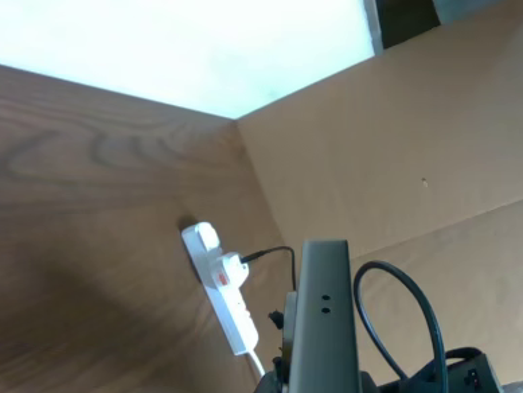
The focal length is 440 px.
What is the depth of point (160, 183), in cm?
63.0
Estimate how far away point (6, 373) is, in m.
0.329
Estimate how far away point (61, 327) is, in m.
0.389
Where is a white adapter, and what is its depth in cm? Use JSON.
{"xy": [221, 269], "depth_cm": 62.1}
